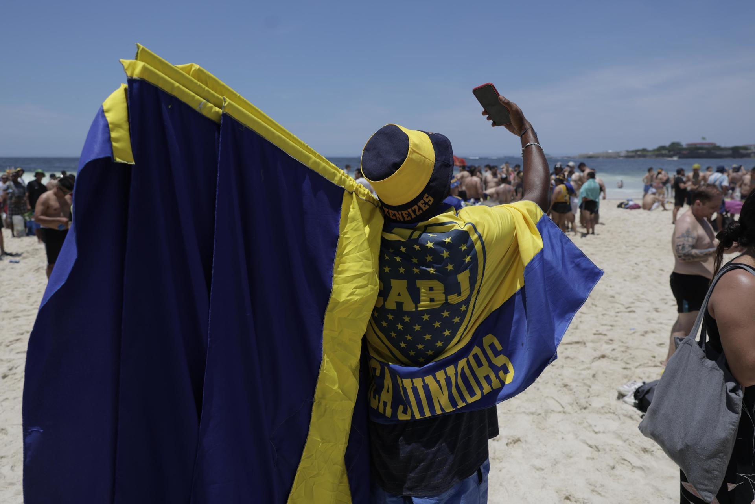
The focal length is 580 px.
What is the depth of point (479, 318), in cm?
176.7
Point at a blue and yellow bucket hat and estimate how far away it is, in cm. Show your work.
Position in the image: (408, 171)
Endpoints: (387, 125), (429, 217)
Apparent size = √((429 - 387)² + (217 - 125)²) = 101 px
Real size ≈ 27.2 cm
Distance from the camera = focal length · real size / apparent size = 580 · 27.2 / 101 = 156.2 cm
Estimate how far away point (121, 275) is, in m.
1.319
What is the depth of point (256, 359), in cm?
145.6
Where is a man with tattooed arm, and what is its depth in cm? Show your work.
Position in the image: (693, 258)
Endpoints: (664, 364), (705, 184)
Apparent size = √((705 - 664)² + (364 - 184)²) = 185 px
Real size ≈ 124.6 cm
Distance from the camera = focal length · real size / apparent size = 580 · 124.6 / 185 = 390.6 cm
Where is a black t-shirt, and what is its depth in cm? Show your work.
Position in the image: (430, 452)
Endpoints: (371, 468), (497, 430)
Apparent size = √((497 - 371)² + (468 - 430)²) = 132 px
Real size ≈ 38.9 cm
Distance from the camera = focal length · real size / apparent size = 580 · 38.9 / 132 = 170.9 cm
